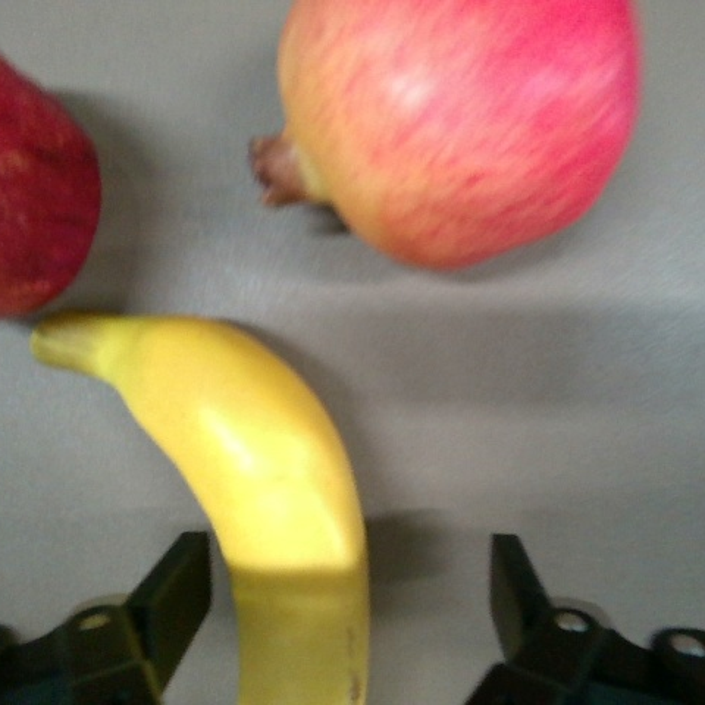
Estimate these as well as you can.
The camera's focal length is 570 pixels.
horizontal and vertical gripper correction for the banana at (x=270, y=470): left 0.02 m, then up 0.04 m
